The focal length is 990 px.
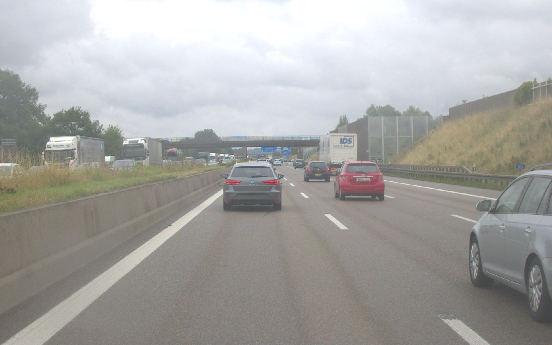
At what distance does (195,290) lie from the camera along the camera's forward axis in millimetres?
11362

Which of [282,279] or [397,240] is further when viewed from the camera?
[397,240]

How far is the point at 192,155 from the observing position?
192 feet

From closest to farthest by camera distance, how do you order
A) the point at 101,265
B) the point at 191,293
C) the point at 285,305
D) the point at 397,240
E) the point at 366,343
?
the point at 366,343, the point at 285,305, the point at 191,293, the point at 101,265, the point at 397,240

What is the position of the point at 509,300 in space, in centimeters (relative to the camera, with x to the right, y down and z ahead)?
(248, 137, 1038)

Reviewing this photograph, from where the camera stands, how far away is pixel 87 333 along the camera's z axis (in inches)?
336

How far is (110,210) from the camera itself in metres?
16.2

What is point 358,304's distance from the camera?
10352 mm

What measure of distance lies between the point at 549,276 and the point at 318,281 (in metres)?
4.14

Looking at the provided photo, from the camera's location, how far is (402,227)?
22.0 m

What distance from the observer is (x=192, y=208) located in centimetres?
2925

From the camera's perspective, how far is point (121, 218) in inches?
678

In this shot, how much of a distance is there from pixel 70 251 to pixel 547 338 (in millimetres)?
6477

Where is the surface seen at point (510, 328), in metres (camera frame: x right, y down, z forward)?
(2.19, 1.47, 9.13)

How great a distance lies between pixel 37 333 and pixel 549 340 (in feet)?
14.4

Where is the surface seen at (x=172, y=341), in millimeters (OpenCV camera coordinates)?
(-841, 1430, 8190)

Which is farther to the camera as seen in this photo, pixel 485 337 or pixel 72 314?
pixel 72 314

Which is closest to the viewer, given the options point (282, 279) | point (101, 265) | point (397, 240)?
point (282, 279)

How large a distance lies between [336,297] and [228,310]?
1.51m

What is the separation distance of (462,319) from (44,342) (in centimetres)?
393

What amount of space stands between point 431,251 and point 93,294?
717 centimetres

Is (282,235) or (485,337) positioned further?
(282,235)

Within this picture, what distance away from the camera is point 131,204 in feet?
60.9
